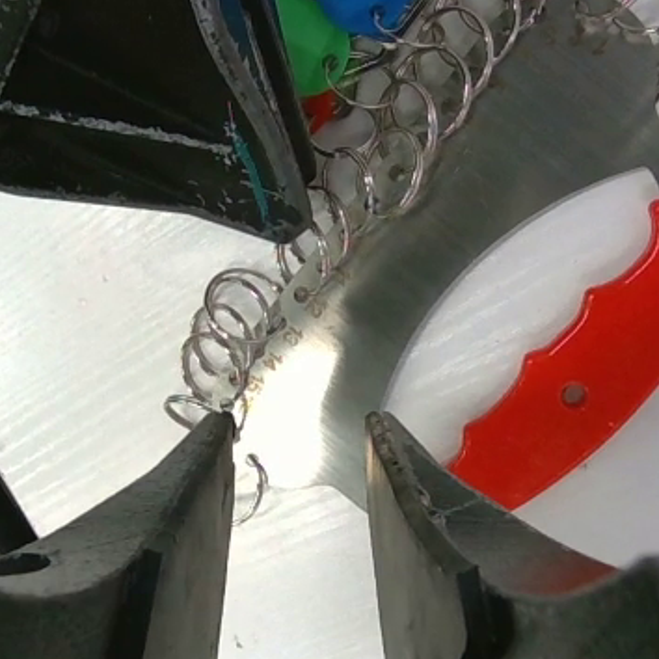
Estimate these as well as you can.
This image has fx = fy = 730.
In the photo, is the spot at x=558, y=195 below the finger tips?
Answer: No.
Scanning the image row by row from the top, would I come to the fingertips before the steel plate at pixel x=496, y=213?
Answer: No.
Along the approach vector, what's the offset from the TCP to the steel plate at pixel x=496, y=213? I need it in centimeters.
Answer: Looks like 5.9 centimeters.
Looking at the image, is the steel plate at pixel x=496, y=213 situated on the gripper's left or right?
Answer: Right, I think.
